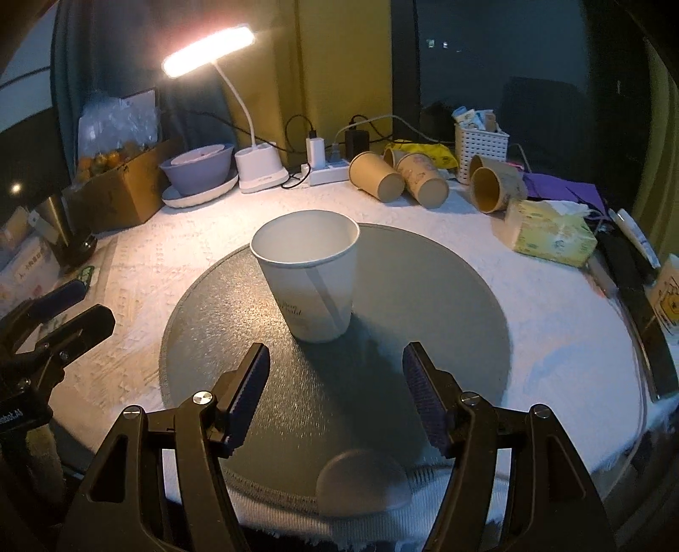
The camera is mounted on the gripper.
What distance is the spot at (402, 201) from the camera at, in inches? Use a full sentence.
The estimated depth of the spot at (402, 201) from the camera is 15.6 in.
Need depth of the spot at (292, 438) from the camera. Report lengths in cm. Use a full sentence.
In this image, the depth of the spot at (292, 438) is roughly 14.1 cm.
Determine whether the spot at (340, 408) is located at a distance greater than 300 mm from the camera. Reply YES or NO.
NO.
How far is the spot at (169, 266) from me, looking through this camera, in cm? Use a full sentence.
Seen from the camera, the spot at (169, 266) lies at a depth of 30.0 cm.
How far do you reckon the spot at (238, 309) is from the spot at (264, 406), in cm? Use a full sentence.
The spot at (238, 309) and the spot at (264, 406) sit about 10.4 cm from each other.
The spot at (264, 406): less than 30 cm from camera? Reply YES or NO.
YES.
